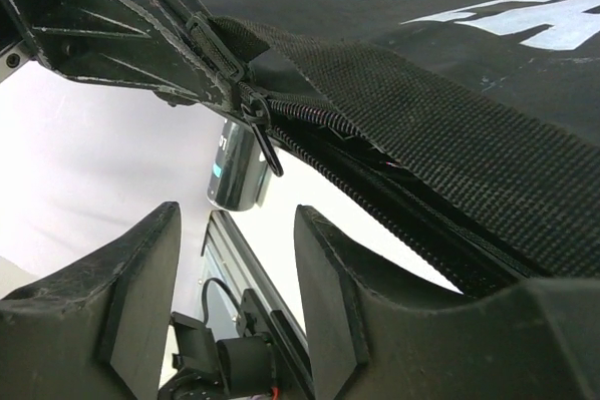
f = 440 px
[request] By the rule that equal-sized things look smaller with distance, which of two equal-sized objects at these positions would seem smallest, the black webbing strap located at column 571, row 205 or the zipper slider located at column 255, row 106?
[reply] the zipper slider
[request] From the camera's angle, does the zipper slider located at column 255, row 106 head right if it's pushed at the black webbing strap located at column 571, row 205?
[reply] yes
[request] First claim: the zipper slider located at column 255, row 106 is closer to the camera than the black webbing strap located at column 571, row 205. Second claim: the black webbing strap located at column 571, row 205 is closer to the camera than the zipper slider located at column 255, row 106. Which should be rejected, the second claim or the first claim?
[reply] the first claim
[request] If a crop box centered on the black webbing strap located at column 571, row 205 were slid until it was centered on the zipper slider located at column 255, row 106, would it slide right or left?
[reply] left
